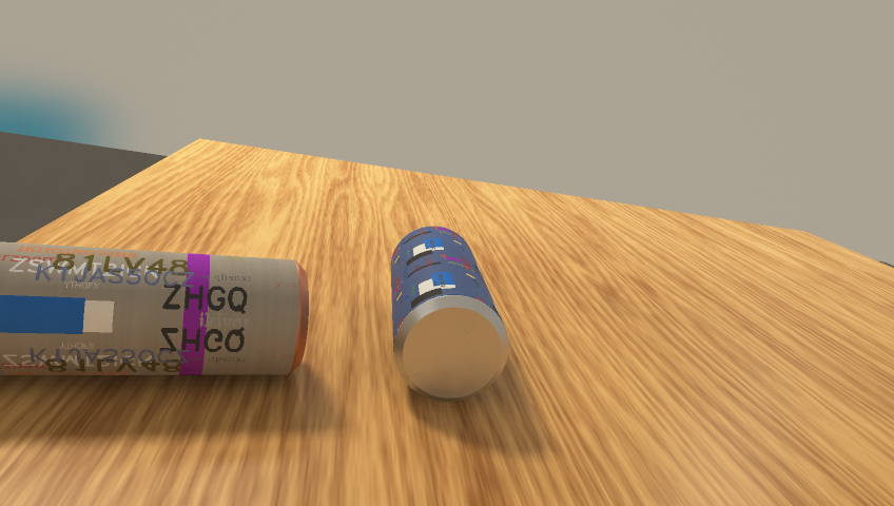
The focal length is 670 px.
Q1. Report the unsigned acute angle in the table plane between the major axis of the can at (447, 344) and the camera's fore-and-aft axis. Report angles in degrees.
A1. approx. 8°

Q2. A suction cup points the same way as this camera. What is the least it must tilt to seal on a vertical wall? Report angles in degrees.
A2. approx. 16°

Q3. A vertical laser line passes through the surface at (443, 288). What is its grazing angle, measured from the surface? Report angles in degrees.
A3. approx. 74°

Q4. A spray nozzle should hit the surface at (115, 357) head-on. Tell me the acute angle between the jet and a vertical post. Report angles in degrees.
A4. approx. 69°

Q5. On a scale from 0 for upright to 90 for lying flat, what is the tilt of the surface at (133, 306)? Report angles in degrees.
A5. approx. 28°

